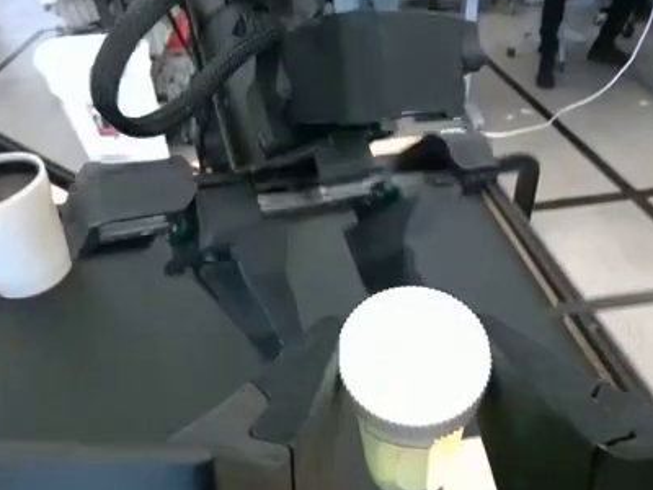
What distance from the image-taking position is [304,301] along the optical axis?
0.616 m

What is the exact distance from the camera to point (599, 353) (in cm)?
51.2

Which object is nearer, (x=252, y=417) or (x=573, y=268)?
(x=252, y=417)

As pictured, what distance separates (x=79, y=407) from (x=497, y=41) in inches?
151.78

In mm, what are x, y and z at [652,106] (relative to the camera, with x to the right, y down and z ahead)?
(1803, -763, 2811)

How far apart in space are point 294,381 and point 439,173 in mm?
194

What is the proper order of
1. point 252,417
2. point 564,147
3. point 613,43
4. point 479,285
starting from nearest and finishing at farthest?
point 252,417
point 479,285
point 564,147
point 613,43

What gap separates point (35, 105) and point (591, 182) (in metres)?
3.059

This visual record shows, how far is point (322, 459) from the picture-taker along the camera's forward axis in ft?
0.252

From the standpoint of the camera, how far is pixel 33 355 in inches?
22.91

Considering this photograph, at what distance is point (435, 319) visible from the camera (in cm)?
9.3

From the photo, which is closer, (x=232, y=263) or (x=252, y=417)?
(x=252, y=417)

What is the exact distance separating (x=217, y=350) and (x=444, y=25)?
0.467 m

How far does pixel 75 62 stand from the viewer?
85.85 inches

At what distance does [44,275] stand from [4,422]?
0.192m

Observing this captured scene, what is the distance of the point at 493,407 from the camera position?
8.8 centimetres

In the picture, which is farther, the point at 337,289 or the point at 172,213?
the point at 337,289

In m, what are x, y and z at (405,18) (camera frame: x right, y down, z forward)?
(0.024, -0.069, 0.160)

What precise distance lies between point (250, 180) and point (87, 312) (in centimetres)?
50.7

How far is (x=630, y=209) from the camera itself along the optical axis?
6.870 ft

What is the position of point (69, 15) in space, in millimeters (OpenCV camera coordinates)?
(-1158, -1035, 2417)

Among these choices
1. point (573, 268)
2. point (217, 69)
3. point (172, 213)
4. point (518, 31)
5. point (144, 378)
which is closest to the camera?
point (172, 213)

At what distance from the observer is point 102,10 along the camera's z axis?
7.855ft
